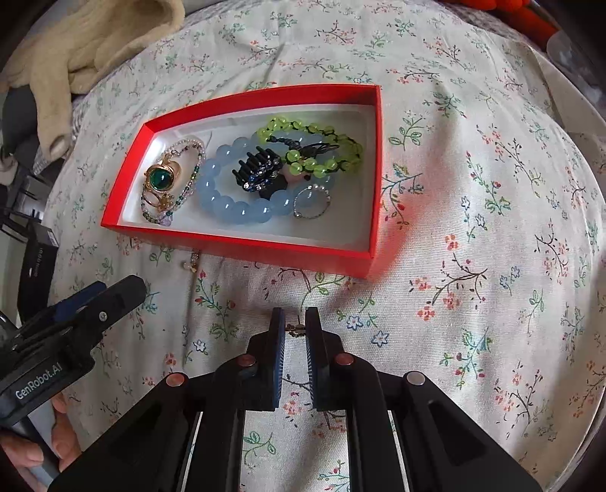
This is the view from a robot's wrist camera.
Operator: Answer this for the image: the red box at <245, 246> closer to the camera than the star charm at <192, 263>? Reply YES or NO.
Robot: YES.
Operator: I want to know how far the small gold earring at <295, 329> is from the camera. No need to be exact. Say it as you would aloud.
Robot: Thirteen centimetres.
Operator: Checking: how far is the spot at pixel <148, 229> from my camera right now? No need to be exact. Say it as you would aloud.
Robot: Eleven centimetres.
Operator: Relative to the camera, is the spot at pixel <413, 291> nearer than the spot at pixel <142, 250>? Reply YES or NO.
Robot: YES.
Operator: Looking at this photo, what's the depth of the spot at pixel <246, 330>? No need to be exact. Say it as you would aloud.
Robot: Fourteen centimetres.
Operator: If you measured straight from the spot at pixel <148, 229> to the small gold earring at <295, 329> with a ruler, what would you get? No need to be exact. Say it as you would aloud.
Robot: Ten centimetres.
